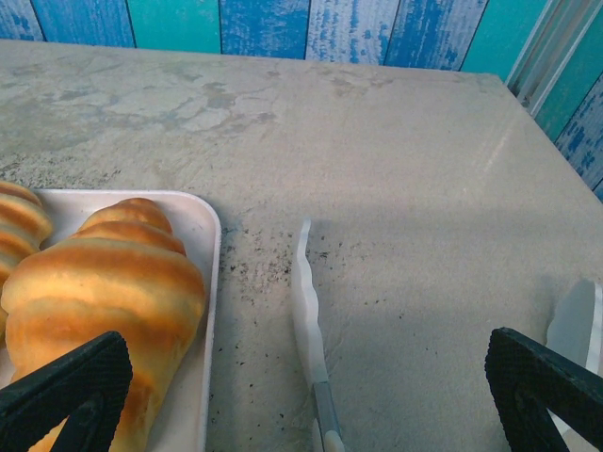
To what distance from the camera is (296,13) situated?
1.289 feet

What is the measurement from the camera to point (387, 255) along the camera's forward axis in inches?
9.04

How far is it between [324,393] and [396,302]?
7.7 centimetres

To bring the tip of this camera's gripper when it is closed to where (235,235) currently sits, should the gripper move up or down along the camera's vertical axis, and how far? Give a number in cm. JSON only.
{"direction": "up", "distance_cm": 2.5}

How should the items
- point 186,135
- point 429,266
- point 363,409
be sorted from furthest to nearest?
point 186,135 > point 429,266 > point 363,409

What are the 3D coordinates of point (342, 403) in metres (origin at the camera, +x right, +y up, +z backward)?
(0.019, -0.082, -0.168)

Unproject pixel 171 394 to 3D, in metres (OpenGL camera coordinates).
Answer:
(-0.058, -0.075, -0.161)

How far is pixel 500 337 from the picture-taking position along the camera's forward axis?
0.290 feet

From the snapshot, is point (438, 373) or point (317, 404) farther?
point (438, 373)

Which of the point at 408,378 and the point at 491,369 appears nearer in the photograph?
the point at 491,369

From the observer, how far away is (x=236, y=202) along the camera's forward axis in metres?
0.248

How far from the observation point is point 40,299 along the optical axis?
0.138 meters

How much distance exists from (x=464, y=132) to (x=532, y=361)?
0.299 meters

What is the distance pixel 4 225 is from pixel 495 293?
0.869 feet

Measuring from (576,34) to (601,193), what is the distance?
0.562 feet

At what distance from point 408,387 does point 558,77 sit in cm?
42.0

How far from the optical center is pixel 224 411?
16.1cm

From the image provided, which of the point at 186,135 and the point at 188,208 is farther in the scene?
the point at 186,135

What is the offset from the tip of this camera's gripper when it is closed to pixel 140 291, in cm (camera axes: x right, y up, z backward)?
(-6.6, 0.6, -5.1)

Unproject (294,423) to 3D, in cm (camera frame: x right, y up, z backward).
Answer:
(-0.3, -8.7, -16.1)

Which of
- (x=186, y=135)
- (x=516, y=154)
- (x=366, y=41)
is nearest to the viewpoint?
(x=186, y=135)

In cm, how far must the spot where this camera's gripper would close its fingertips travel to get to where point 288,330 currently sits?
9.7

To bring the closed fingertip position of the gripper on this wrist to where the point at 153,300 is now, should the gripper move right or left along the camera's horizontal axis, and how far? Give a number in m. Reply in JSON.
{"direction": "left", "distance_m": 0.061}

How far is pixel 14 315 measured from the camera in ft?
0.457

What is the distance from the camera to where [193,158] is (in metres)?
0.275

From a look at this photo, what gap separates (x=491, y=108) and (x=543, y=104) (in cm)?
12.5

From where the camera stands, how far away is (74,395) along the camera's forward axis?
0.245 ft
